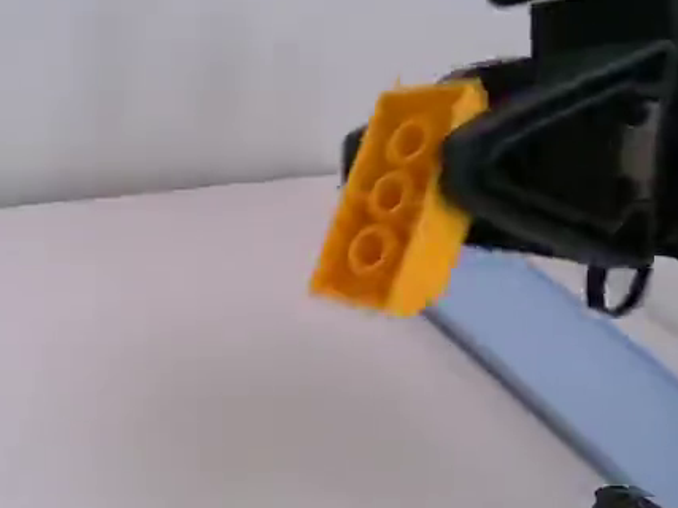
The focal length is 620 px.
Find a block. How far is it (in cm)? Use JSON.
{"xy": [388, 207], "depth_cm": 16.5}
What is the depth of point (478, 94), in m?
0.17
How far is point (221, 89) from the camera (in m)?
0.53
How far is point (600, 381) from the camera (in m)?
0.62
